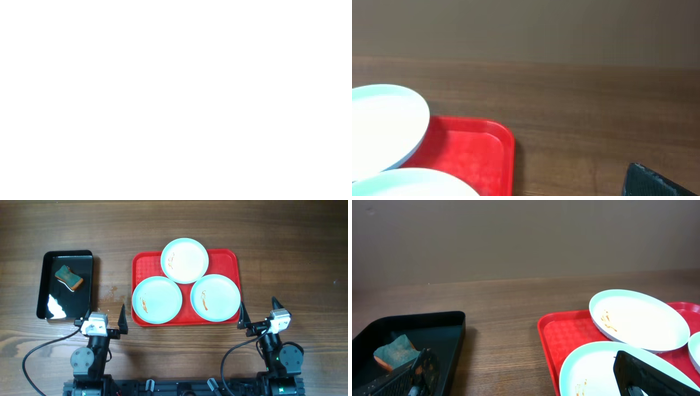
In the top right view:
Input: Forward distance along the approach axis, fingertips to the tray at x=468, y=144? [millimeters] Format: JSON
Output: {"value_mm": 233}
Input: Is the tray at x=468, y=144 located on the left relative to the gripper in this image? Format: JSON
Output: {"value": true}
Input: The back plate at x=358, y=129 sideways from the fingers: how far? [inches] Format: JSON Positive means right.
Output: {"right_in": -6.9}
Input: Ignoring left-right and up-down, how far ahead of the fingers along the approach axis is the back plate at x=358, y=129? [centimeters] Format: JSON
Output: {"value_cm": 25.8}
